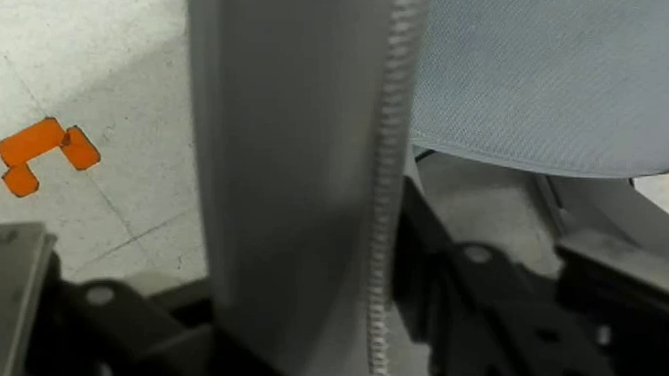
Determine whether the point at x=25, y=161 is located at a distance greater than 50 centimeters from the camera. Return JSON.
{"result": true}
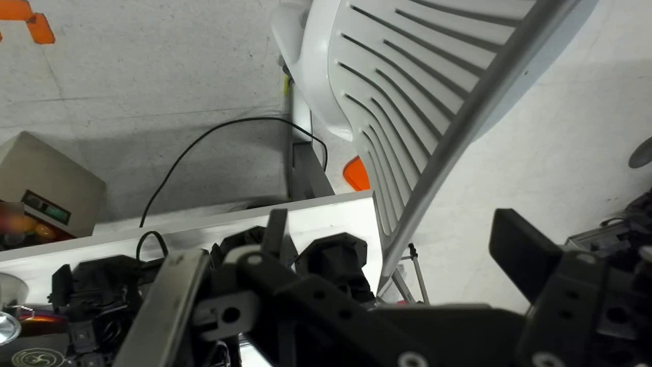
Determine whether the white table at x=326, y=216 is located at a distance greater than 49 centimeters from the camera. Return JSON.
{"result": true}
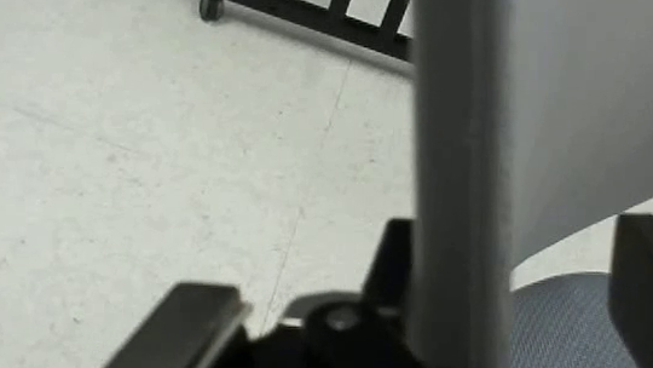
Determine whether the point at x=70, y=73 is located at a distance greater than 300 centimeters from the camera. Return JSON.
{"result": false}
